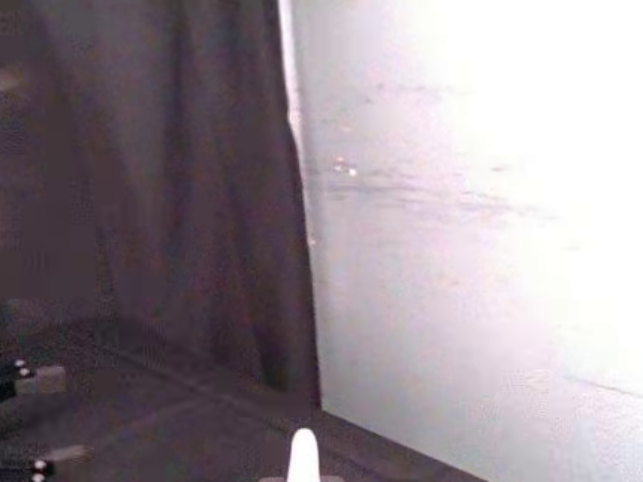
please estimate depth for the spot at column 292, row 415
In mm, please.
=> 564 millimeters.
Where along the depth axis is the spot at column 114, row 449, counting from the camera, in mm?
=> 520 millimeters.
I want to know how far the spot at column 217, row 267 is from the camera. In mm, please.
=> 924 millimeters.
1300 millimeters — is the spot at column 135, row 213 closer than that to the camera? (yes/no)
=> Yes.
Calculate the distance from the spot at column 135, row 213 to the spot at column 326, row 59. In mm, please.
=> 356 millimeters.
